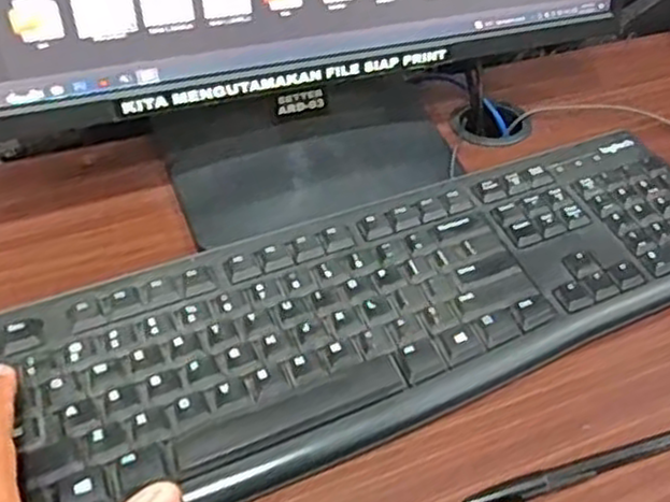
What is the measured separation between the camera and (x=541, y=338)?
428 millimetres

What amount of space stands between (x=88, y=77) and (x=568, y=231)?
0.997 feet

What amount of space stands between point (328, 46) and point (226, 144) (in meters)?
0.120

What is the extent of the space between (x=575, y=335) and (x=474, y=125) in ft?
0.799

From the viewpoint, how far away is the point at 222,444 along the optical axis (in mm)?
401

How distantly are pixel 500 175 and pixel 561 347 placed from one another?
143 millimetres

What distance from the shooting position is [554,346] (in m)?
0.427

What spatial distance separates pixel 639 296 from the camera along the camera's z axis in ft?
1.453

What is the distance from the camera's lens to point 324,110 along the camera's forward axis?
59.2 centimetres

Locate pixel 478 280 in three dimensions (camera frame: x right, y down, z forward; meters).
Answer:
(0.085, 0.017, 0.455)

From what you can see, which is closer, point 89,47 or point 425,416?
point 425,416

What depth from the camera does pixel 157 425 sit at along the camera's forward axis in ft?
1.342

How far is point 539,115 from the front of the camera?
61.7cm

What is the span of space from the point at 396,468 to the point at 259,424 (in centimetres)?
6.9

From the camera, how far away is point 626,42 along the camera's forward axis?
0.687 metres

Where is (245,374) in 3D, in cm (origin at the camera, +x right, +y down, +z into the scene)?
(-4.1, 6.0, 42.4)

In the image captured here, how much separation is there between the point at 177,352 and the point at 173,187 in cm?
16.1

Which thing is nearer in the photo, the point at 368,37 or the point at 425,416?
the point at 425,416

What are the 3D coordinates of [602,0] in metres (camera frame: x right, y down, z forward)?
(0.204, -0.191, 0.545)

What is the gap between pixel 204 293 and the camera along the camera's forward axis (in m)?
0.465
